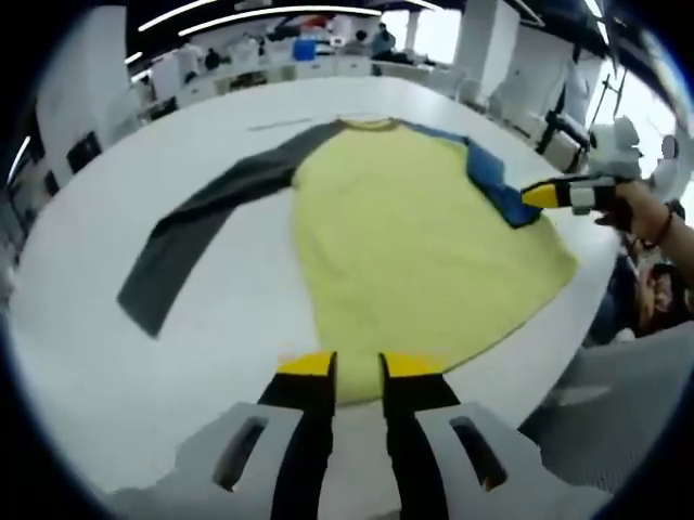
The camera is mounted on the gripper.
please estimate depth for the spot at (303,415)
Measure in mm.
It's roughly 61 mm from the lens.
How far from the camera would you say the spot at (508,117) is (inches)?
Somewhere near 124.7 in.
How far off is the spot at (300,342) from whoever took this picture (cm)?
The camera is 15.0 cm from the spot at (300,342).
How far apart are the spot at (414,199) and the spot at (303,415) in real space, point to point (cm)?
I'd say 23.8 cm.
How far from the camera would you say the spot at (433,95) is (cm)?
Estimated at 70.5 cm.
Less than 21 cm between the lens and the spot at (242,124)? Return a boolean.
False
